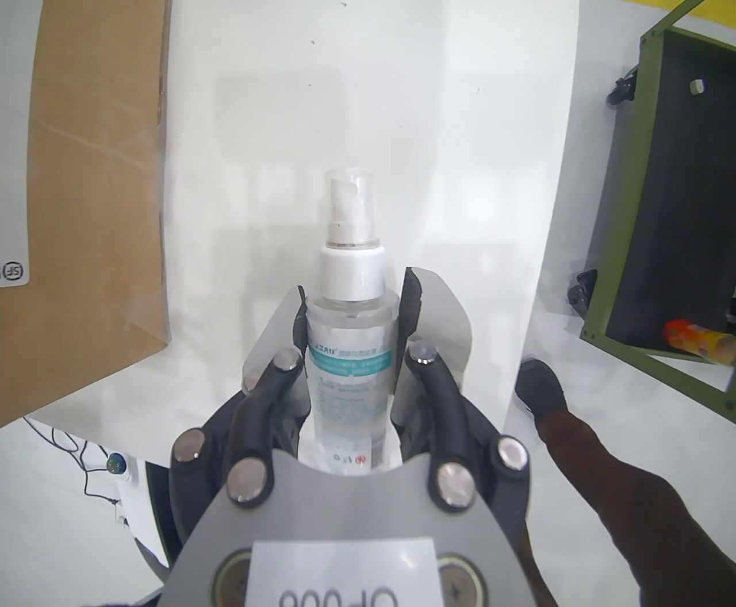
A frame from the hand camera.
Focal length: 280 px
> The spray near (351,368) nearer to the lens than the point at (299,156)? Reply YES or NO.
YES
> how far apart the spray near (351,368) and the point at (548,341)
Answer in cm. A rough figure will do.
About 79 centimeters.
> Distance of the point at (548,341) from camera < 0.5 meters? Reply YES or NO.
NO
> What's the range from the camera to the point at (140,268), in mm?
Around 136 millimeters.
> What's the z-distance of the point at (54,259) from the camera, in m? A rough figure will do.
0.10 meters or so.
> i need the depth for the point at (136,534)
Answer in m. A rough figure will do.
Close to 0.60 meters.
